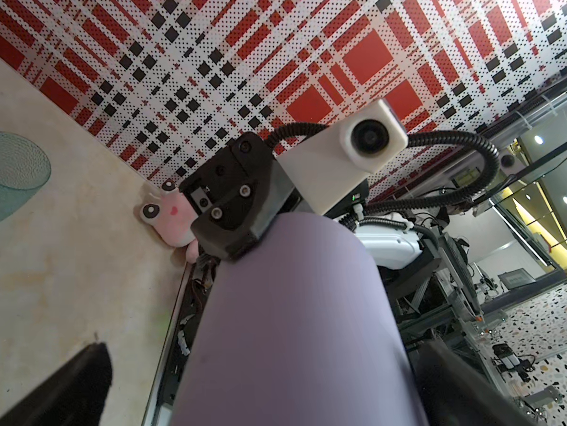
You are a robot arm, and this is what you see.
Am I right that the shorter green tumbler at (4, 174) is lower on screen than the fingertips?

no

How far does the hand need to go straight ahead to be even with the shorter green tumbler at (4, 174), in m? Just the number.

0.254

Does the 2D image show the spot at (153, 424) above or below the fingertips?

below

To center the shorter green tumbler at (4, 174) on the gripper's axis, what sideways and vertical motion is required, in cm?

left: 27.6, down: 6.4

